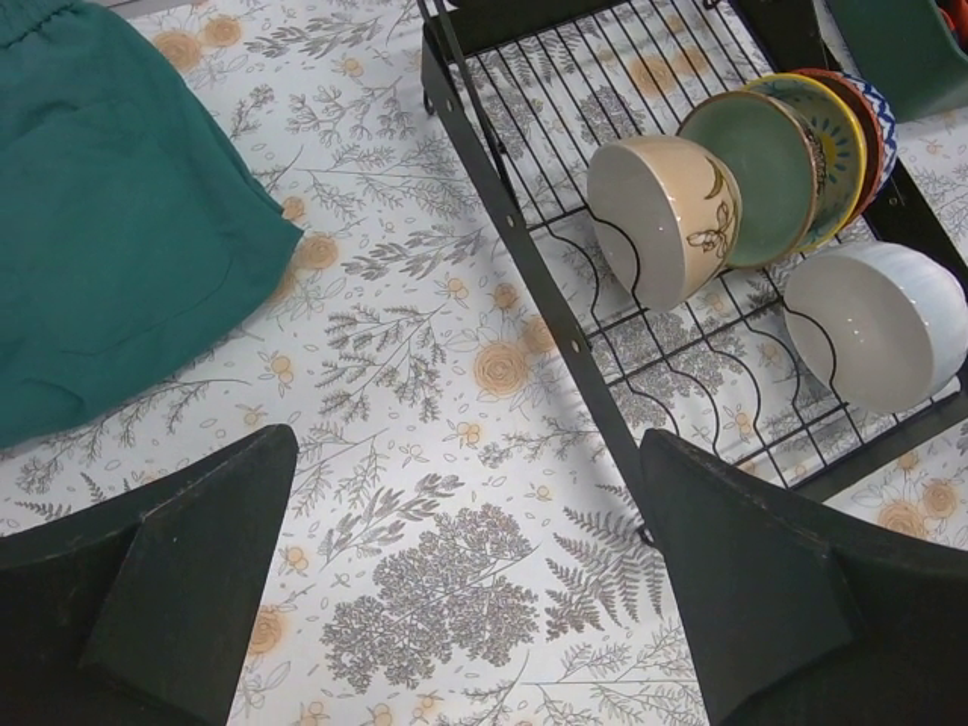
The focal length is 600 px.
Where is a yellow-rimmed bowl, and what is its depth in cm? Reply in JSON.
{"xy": [838, 132], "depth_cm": 36.5}
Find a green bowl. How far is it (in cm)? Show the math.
Position in the image: (750, 132)
Opposite edges: (727, 92), (789, 253)
Span in the image = sqrt((789 - 727)^2 + (253 - 92)^2) = 173 px
True span ≈ 11.3 cm
Depth = focal length * true span / span in the image = 600 * 11.3 / 173 = 39.2 cm
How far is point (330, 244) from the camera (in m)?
0.441
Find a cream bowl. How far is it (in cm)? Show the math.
Position in the image: (660, 189)
Opposite edges: (642, 137), (694, 292)
Span in the image = sqrt((694 - 642)^2 + (292 - 137)^2) = 163 px
True span ≈ 9.9 cm
Depth = focal length * true span / span in the image = 600 * 9.9 / 163 = 36.4 cm
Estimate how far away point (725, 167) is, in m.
0.370
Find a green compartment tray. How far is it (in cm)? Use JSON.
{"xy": [905, 52], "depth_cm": 47.0}
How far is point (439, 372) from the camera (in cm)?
43.0
